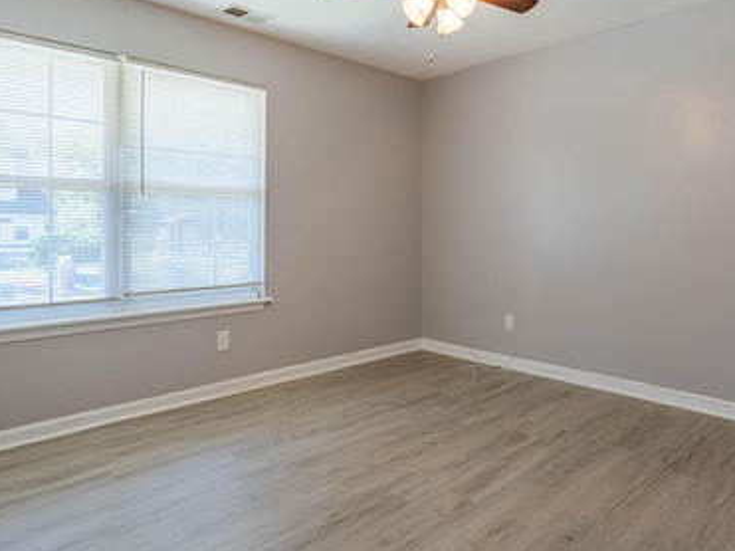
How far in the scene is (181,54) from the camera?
3.61 m

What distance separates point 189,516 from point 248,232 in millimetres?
2139

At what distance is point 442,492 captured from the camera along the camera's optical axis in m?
2.44

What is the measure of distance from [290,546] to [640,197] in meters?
2.99

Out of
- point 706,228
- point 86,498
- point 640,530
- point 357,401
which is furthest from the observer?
point 357,401

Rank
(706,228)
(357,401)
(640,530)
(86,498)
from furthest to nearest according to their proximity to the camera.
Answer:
(357,401) > (706,228) > (86,498) > (640,530)

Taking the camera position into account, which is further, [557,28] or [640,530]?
[557,28]

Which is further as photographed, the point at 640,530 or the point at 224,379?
the point at 224,379

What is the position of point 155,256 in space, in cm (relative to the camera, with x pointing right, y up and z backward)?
(-135, 14, -365)

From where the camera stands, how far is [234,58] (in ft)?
12.6

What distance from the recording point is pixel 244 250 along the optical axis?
4066 mm

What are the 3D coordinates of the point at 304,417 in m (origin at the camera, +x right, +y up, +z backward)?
(-0.37, -0.88, -3.46)

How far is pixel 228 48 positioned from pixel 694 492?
391cm

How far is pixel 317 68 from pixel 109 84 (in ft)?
5.13

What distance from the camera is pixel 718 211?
9.95ft

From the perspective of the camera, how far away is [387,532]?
217cm

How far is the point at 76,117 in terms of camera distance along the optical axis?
3.27 meters

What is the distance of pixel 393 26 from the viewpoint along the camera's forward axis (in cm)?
361

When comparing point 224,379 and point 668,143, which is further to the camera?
point 224,379

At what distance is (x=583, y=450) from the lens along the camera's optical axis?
278 cm

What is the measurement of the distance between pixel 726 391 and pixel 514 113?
2.58 metres

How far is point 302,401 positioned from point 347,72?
2.71m

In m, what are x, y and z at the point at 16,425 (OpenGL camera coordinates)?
(-1.86, -0.79, -3.20)
